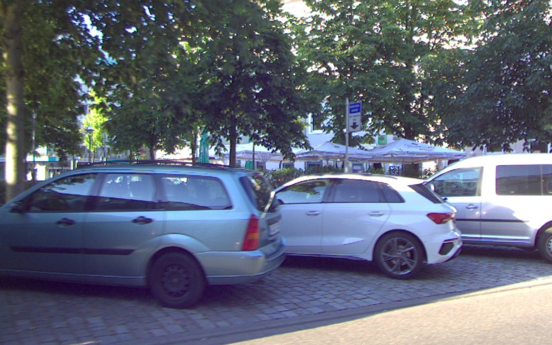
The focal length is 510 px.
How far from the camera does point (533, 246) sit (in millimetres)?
10143

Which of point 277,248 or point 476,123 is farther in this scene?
point 476,123

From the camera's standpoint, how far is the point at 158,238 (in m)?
5.30

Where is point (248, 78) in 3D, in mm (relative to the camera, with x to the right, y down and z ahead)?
(-870, -2811, 15829)

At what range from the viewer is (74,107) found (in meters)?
10.6

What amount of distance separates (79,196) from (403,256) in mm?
4648

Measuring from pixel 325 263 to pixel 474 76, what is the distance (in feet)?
35.5

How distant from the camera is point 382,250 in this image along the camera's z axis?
713cm

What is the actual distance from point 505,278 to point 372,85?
620 inches

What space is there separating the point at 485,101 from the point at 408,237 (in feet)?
28.7

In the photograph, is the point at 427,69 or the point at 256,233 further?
the point at 427,69

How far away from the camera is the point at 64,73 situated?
1041cm

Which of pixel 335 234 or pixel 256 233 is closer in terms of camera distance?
pixel 256 233

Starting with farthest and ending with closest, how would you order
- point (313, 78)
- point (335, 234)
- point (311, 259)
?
point (313, 78) > point (311, 259) > point (335, 234)

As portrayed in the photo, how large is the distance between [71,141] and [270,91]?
22631 mm

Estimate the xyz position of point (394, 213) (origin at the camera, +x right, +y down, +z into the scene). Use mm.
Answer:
(1633, 539, 7134)

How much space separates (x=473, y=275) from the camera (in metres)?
7.45

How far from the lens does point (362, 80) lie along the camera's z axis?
21702mm

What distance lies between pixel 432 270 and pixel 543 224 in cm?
265

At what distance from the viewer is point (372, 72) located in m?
22.3

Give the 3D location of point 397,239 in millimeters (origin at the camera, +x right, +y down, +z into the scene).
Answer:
(1751, 937, 7428)

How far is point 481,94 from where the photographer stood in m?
14.8

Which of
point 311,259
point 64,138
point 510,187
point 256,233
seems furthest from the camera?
point 64,138
